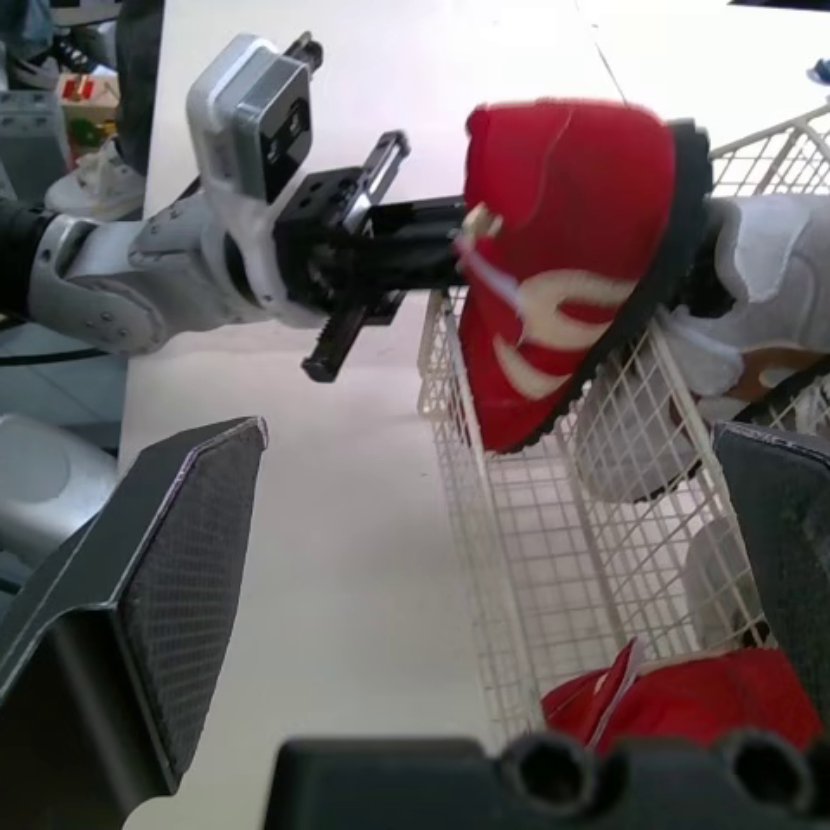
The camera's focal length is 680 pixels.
Edge to edge, how wide is the red shoe located at column 587, row 191? No need to be exact.
7 centimeters.
